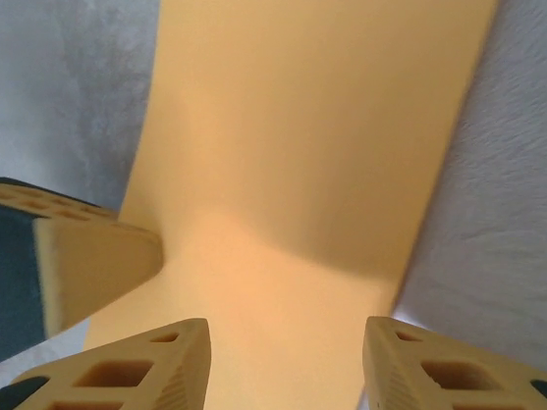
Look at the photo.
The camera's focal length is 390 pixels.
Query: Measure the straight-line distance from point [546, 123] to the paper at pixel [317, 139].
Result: Roughly 51 millimetres in a straight line.
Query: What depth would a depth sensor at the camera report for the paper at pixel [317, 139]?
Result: Its depth is about 103 millimetres.
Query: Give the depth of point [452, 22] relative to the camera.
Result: 77 millimetres, roughly.
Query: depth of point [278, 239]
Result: About 120 millimetres from the camera.
